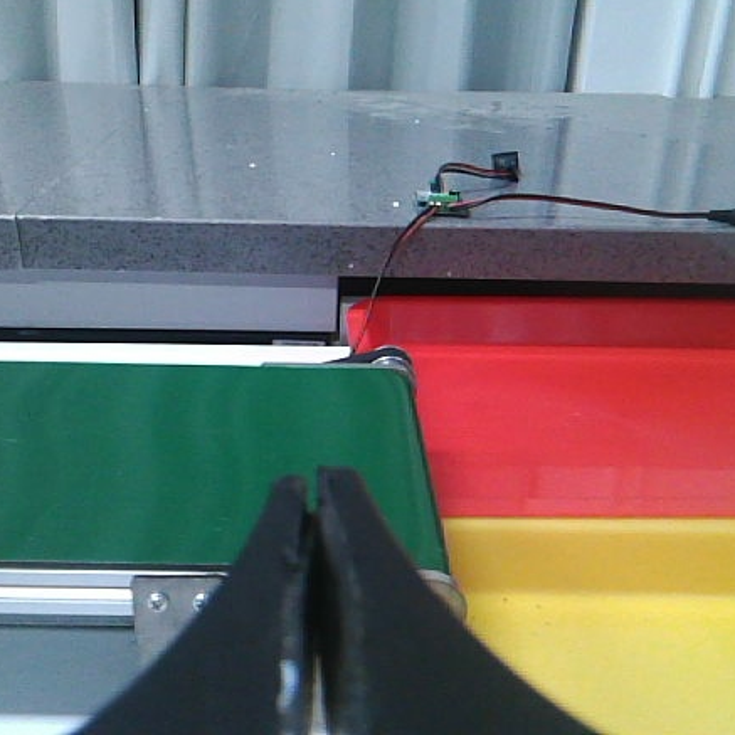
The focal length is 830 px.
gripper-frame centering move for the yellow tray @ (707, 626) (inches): 6.5 right and 7.0 down
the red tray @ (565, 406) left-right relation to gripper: right
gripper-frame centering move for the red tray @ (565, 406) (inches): 6.3 right and 6.7 down
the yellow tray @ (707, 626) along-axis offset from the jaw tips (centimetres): 18.7
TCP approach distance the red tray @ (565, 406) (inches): 14.9
